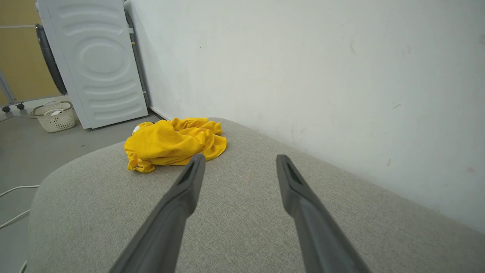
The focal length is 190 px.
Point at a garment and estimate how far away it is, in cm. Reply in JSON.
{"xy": [165, 141], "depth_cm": 34.2}
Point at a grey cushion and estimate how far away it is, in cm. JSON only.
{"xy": [96, 198], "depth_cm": 30.6}
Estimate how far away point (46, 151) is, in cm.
121.2
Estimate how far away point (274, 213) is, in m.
0.26
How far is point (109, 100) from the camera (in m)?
1.41
